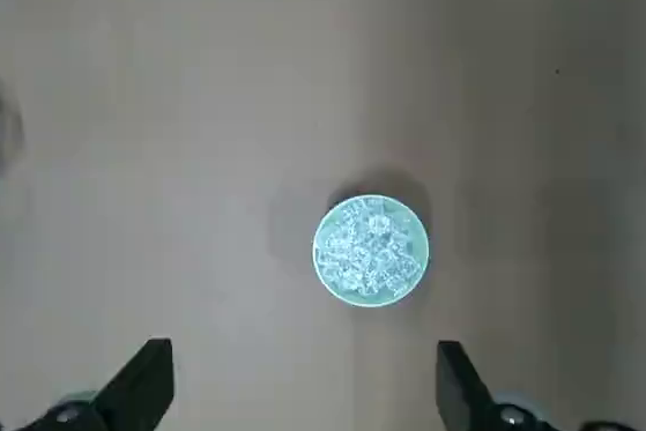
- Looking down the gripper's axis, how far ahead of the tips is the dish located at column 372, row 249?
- The dish located at column 372, row 249: 375 millimetres.
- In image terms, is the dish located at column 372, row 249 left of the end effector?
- no
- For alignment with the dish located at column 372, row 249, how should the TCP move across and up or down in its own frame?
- It's 51 millimetres to the right and 52 millimetres down in the gripper's frame.
